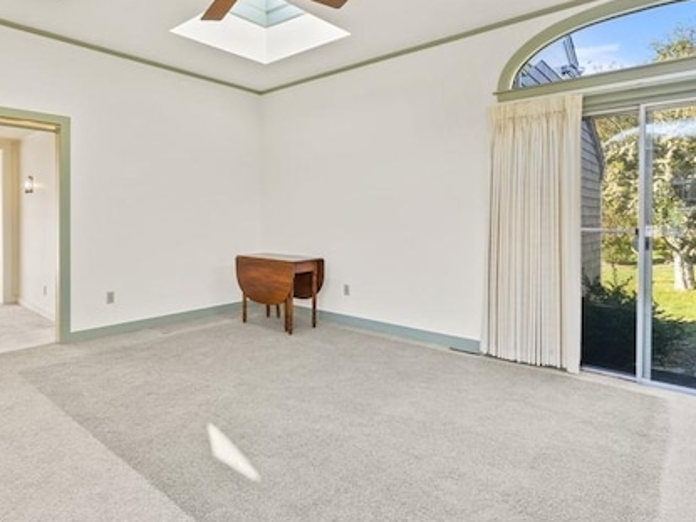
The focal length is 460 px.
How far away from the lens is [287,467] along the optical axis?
2.16 meters

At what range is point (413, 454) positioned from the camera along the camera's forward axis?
2340 mm

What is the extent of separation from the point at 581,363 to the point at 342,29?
128 inches

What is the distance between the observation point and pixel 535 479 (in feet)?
7.11

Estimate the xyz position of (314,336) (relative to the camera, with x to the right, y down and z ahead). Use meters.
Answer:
(-0.34, 0.70, 4.41)

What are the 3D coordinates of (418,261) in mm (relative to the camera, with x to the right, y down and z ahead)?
(630, -14, 4313)

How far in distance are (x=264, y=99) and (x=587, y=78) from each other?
3.51 m

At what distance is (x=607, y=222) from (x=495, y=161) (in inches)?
35.5

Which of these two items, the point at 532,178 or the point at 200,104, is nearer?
the point at 532,178

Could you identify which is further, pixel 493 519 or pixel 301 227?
pixel 301 227

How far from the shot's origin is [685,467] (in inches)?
92.0

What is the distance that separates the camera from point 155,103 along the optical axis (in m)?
4.38

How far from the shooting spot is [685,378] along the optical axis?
3.39 m

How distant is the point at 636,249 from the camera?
134 inches

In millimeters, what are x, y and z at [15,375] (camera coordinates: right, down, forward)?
(-2369, 807, 3143)

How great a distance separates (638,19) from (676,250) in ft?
5.29

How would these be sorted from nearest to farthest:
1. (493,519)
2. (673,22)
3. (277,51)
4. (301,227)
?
(493,519)
(673,22)
(277,51)
(301,227)

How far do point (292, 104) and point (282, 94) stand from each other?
0.73ft

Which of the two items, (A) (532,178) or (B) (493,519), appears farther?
(A) (532,178)

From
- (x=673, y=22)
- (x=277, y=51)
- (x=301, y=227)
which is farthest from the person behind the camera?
(x=301, y=227)

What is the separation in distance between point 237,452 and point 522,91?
129 inches

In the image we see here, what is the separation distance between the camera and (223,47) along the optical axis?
4.12 m

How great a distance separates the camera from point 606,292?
3603mm
